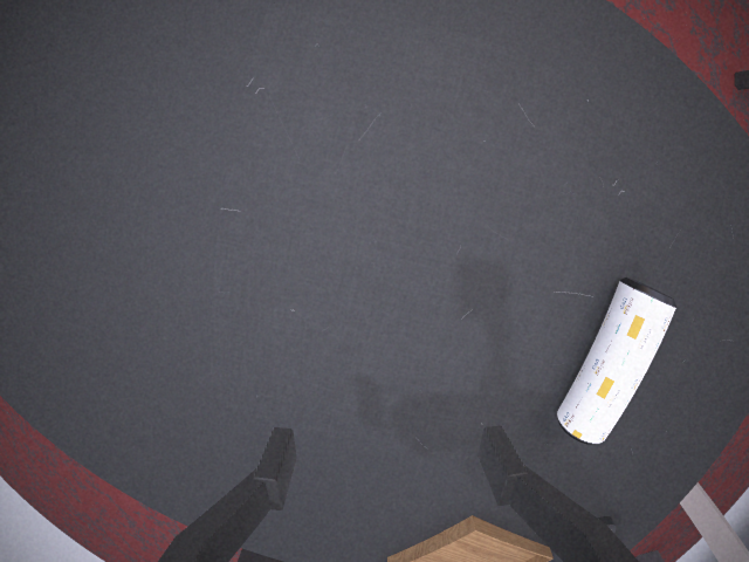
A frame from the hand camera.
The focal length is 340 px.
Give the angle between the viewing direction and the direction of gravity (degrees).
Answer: 17°
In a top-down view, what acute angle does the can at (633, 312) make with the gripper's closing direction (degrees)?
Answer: 77°
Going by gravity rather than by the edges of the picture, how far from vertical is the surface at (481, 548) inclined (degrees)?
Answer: 90°
